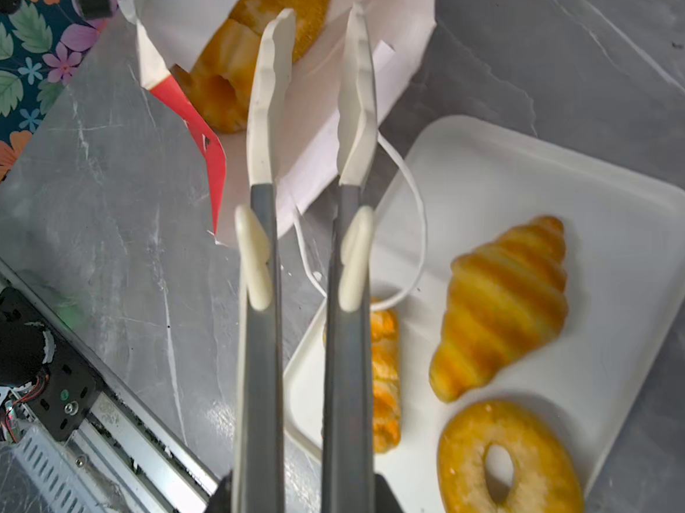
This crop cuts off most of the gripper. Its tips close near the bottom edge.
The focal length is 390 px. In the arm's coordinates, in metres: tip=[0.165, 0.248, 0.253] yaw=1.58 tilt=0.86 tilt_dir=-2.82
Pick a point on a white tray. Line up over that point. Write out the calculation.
White tray: pixel (490, 176)
Where the gripper would land: (296, 494)
Error right in the image ≈ 0.095 m
Error up in the image ≈ 0.200 m
Image right, in the arm's axes = (cos(yaw), sin(yaw)) = (cos(1.58), sin(1.58)) = (-0.009, 1.000)
Image up, in the arm's axes = (-sin(yaw), cos(yaw)) = (-1.000, -0.009)
Move = error right × image right + error up × image up = 0.095 × (-0.009, 1.000) + 0.200 × (-1.000, -0.009) = (-0.201, 0.093) m
Target = tip + move = (0.165, 0.248) + (-0.201, 0.093) = (-0.036, 0.341) m
Length of the move = √((-0.201)² + 0.093²) = 0.221 m
Lined up to begin with (within 0.02 m)? 0.221 ≥ 0.02, so no
